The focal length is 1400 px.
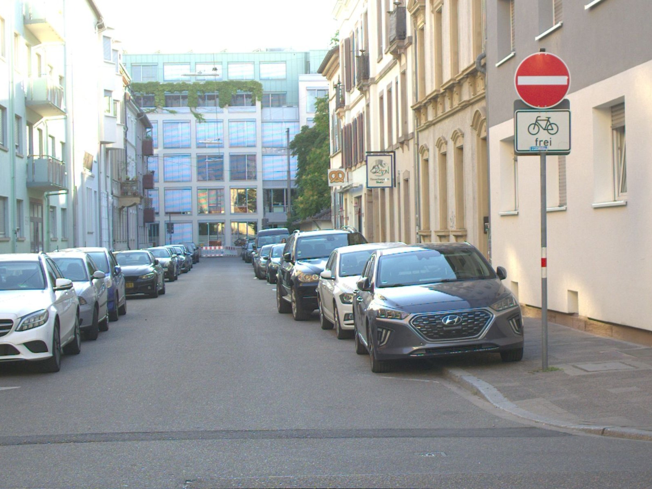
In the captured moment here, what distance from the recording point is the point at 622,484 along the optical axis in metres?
8.45

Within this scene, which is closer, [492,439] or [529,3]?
[492,439]

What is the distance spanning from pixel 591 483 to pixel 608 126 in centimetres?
1121

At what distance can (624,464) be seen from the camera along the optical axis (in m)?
9.41

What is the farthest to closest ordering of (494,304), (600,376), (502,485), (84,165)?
1. (84,165)
2. (494,304)
3. (600,376)
4. (502,485)

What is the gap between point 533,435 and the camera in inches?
431

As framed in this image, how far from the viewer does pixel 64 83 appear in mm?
48558

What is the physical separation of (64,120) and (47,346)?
39146mm

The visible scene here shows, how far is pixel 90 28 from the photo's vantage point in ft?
206

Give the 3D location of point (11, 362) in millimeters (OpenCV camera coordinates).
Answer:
(-3697, 1378, 16372)

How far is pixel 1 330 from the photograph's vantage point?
16.3m

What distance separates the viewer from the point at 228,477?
8.87 meters

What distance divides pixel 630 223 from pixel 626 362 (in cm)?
292

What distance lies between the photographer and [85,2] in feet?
203

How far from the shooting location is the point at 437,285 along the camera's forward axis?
16355mm

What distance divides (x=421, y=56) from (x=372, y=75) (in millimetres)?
11220

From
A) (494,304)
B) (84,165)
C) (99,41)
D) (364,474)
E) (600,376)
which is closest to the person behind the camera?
(364,474)

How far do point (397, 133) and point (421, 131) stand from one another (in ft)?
23.2

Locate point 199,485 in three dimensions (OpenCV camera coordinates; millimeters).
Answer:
(-780, 1477, 8619)

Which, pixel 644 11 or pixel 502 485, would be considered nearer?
pixel 502 485

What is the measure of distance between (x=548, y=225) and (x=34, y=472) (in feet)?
48.3

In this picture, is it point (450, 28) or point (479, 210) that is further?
point (450, 28)

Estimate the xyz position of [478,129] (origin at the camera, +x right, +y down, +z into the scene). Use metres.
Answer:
(3.29, -2.47, 30.08)
